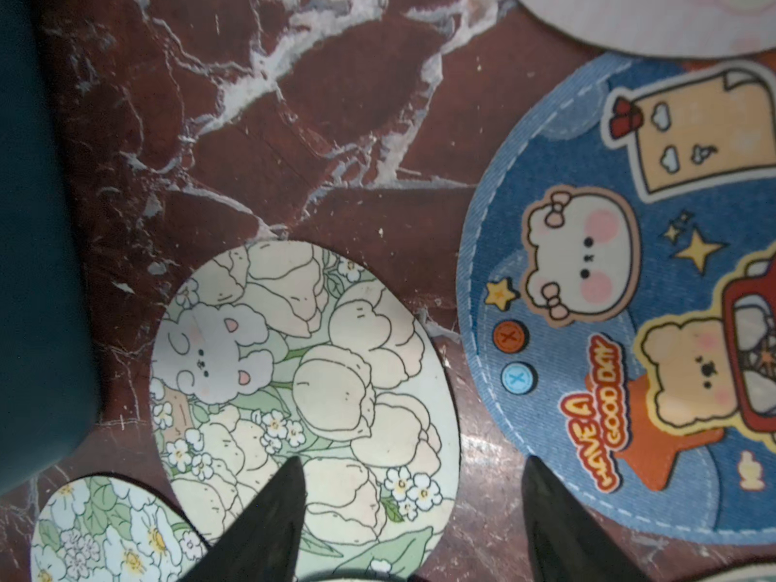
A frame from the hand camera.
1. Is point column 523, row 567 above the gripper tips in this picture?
No.
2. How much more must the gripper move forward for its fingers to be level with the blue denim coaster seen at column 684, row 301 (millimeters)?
46 mm in the pointing direction.
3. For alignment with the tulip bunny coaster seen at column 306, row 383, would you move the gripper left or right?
Left, I think.
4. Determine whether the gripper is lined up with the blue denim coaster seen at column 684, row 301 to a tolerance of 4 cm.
no
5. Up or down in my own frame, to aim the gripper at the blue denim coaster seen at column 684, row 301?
It's up.
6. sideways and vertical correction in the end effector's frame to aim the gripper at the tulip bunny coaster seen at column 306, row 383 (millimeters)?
Go 54 mm left and 28 mm down.
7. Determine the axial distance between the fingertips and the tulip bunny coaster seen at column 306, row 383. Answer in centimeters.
Still 6.5 cm.
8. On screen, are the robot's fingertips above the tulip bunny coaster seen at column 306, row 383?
No.
